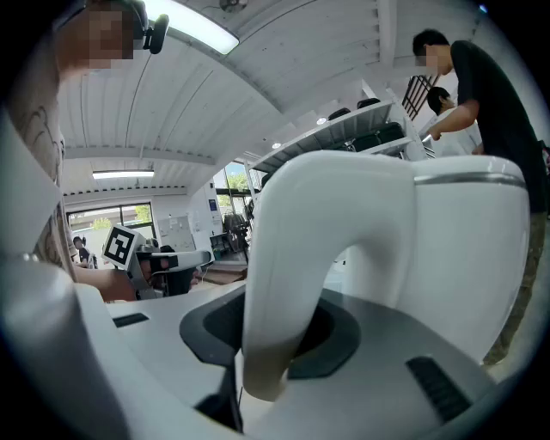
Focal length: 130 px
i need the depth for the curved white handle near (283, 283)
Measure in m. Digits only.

0.057

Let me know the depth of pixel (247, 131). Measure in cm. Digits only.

228.9

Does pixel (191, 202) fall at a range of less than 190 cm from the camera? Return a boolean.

False

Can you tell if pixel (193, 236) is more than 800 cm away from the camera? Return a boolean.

False

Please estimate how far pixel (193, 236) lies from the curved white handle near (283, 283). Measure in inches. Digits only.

175.1

